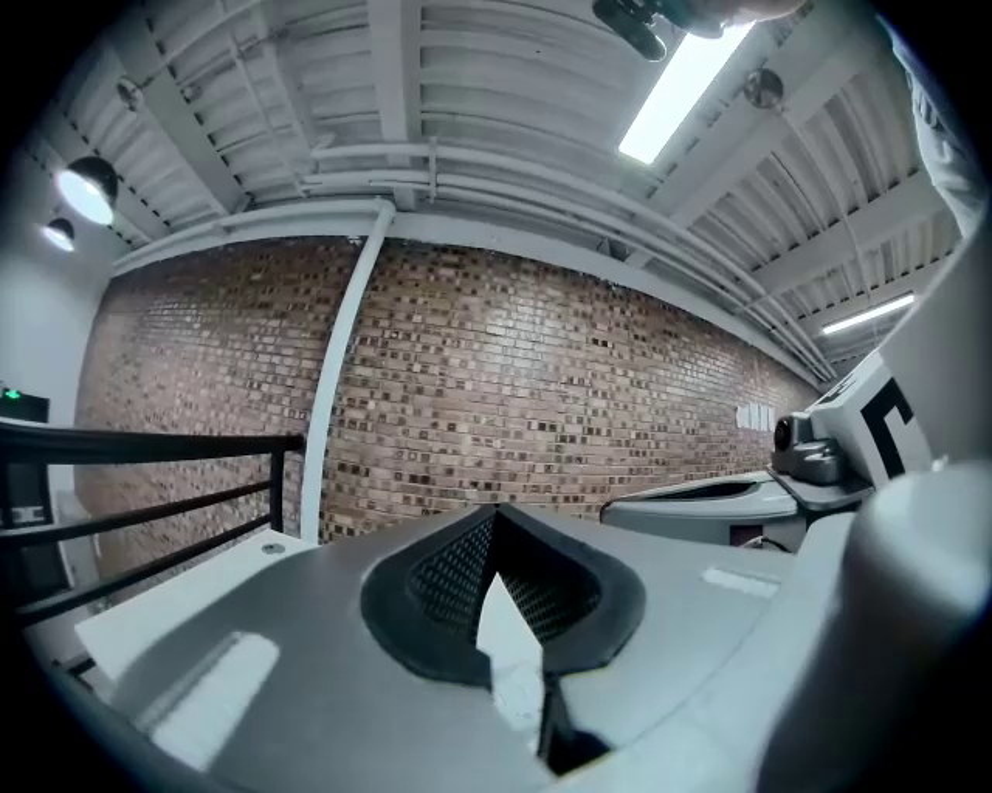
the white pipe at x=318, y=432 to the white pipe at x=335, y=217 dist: 1.565 m.
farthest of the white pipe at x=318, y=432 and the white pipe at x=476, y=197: The white pipe at x=476, y=197.
